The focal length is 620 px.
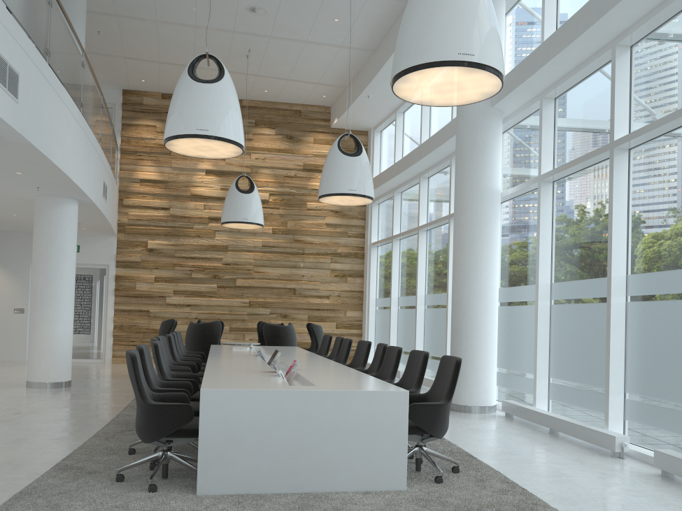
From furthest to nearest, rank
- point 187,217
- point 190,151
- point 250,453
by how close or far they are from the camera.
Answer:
point 187,217, point 190,151, point 250,453

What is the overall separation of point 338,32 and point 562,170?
6.19 m

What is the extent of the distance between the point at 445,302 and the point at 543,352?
374 cm

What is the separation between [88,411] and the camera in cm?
763

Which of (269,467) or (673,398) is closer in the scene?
(269,467)

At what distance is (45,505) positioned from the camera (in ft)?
12.5

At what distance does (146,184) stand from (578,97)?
1084 centimetres

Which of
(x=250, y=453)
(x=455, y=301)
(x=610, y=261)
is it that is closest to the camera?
(x=250, y=453)

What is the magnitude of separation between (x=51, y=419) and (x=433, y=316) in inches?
289

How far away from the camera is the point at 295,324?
15589 mm

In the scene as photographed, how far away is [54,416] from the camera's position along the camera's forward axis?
7.19m

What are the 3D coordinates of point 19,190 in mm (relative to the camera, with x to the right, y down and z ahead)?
(-5007, -1007, 9733)

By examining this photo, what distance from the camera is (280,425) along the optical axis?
429cm

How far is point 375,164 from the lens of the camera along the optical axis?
631 inches

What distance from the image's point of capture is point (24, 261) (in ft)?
48.4

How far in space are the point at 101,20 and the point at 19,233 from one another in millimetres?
5724

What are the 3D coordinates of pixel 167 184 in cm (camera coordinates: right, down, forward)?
(-427, -173, 1544)

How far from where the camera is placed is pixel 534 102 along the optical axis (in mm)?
8494

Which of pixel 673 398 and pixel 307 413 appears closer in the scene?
pixel 307 413

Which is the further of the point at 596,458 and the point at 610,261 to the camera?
the point at 610,261

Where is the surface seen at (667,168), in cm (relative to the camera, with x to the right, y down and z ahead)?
(309, -82, 597)

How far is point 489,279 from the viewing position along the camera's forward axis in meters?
8.68

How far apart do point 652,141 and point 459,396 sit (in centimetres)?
413
